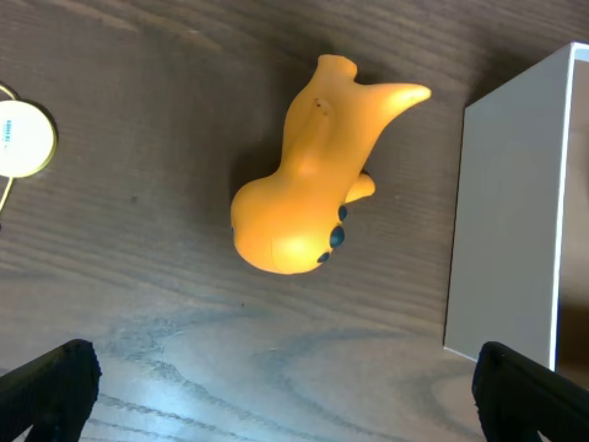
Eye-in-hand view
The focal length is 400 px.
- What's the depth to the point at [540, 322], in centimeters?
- 21.1 centimeters
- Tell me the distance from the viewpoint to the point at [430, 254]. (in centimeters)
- 30.2 centimeters
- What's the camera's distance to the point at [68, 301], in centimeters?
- 25.7 centimeters
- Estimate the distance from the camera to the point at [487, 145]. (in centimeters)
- 28.0 centimeters
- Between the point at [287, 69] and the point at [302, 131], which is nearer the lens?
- the point at [302, 131]
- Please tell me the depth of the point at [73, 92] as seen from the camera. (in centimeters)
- 26.9 centimeters
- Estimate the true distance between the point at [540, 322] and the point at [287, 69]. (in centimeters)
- 22.9 centimeters
